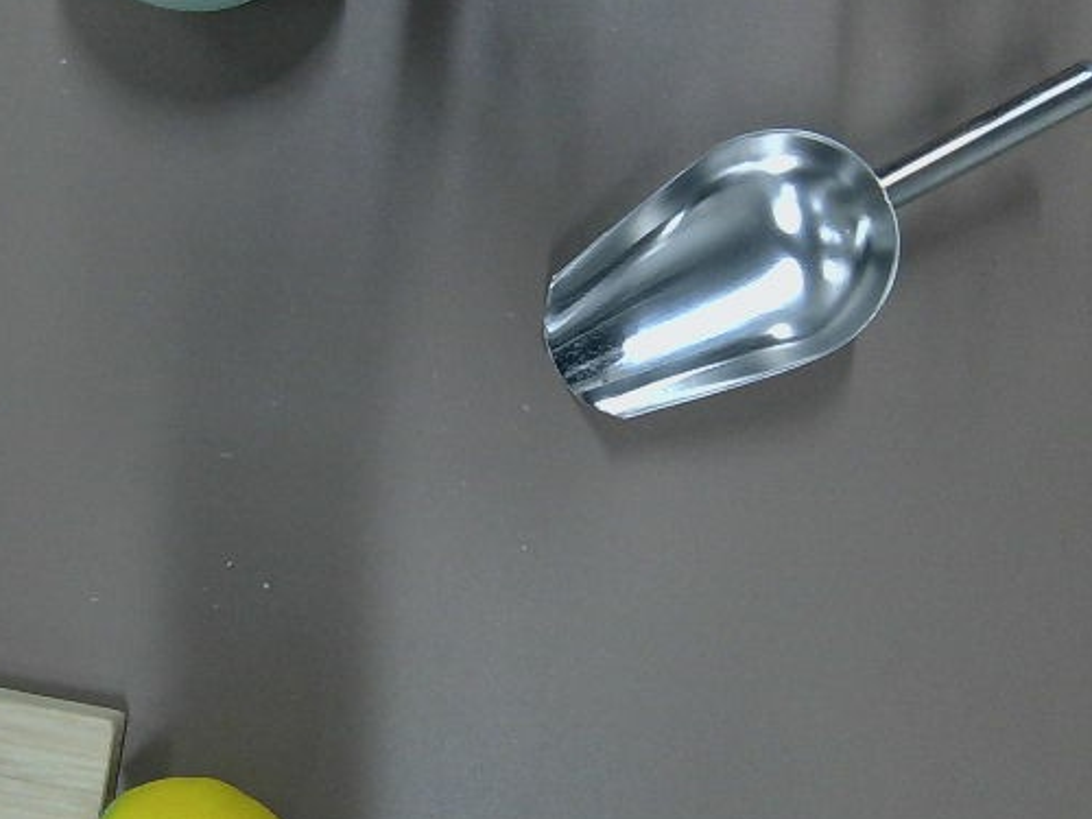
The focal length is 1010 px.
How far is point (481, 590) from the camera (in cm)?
45.8
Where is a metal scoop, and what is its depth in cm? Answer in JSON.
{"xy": [752, 267], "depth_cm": 42.9}
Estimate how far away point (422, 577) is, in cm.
45.9
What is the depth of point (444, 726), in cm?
45.6
